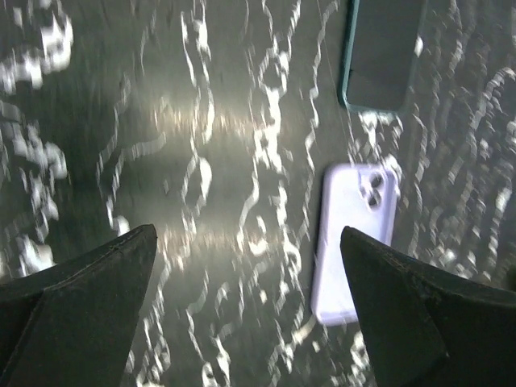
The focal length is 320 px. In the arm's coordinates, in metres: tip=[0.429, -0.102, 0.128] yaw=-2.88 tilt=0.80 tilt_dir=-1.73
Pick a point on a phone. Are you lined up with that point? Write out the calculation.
Phone: pixel (382, 48)
Going straight down, the gripper lands at: (197, 199)
Gap right in the picture ≈ 0.163 m
Gap up in the picture ≈ 0.127 m
Picture right, in the arm's axes = (cos(yaw), sin(yaw)) = (cos(-2.88), sin(-2.88)) = (-0.966, -0.259)
Picture up, in the arm's axes = (-sin(yaw), cos(yaw)) = (0.259, -0.966)
Move = gap right * picture right + gap up * picture up = 0.163 * (-0.966, -0.259) + 0.127 * (0.259, -0.966) = (-0.125, -0.165) m
New position = tip + move = (0.429, -0.102) + (-0.125, -0.165) = (0.304, -0.267) m
Distance to move = sqrt((-0.125)^2 + (-0.165)^2) = 0.207 m
Lined up (within 0.02 m)? 0.207 >= 0.02, so no
